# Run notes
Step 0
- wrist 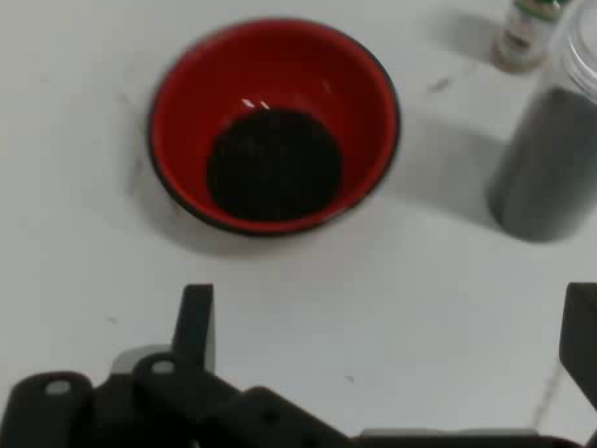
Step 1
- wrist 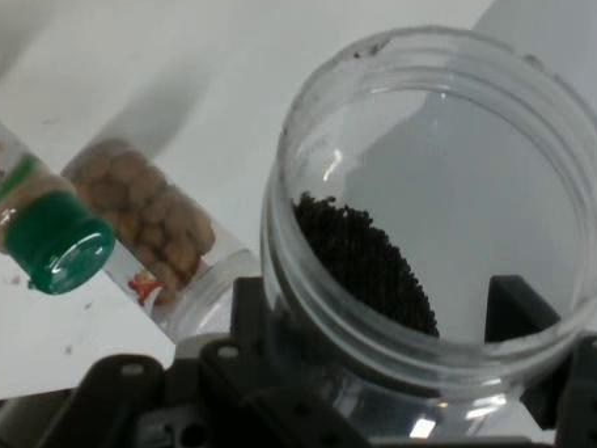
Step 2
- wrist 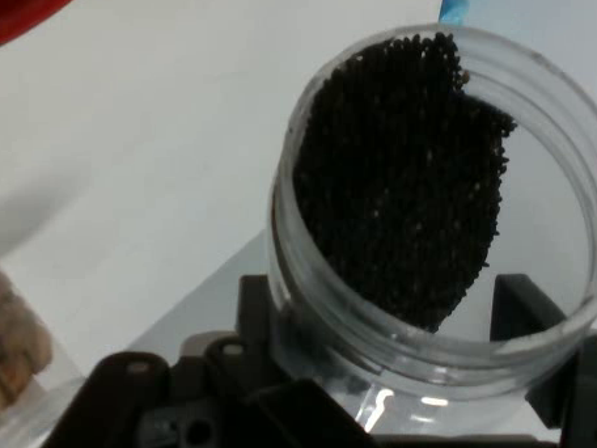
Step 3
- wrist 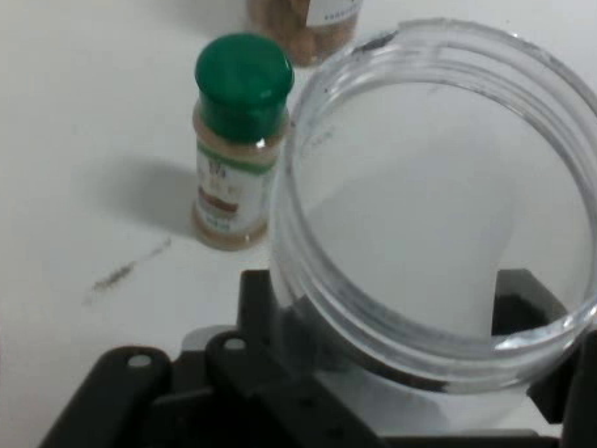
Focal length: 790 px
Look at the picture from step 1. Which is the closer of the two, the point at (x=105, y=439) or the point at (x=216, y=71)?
The point at (x=105, y=439).
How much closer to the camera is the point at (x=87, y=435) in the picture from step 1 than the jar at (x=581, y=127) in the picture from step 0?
27.1 centimeters.
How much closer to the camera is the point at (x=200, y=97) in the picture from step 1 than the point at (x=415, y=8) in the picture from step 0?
10.1 centimeters.
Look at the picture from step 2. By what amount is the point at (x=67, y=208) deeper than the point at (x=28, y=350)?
Approx. 8.1 centimeters.
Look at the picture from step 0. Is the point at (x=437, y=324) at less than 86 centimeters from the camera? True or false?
True.
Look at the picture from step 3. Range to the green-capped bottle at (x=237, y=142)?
Approx. 29.2 centimeters.
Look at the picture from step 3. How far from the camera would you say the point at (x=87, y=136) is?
Approx. 38.2 centimeters.
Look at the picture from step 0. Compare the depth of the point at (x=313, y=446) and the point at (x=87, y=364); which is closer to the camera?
The point at (x=313, y=446).
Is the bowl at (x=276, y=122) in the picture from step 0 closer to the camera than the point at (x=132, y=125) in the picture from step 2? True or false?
False.
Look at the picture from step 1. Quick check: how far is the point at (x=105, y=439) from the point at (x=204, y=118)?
Approx. 40.1 centimeters.
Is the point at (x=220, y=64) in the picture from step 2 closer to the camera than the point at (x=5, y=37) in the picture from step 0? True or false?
True.
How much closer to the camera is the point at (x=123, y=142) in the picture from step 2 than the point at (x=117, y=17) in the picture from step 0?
12.0 centimeters.
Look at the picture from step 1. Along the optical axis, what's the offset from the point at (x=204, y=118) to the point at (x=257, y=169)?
Approx. 11.3 centimeters.
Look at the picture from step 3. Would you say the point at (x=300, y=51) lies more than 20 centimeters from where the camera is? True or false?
True.
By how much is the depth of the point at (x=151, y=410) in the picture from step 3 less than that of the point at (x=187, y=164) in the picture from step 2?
42.4 centimeters.
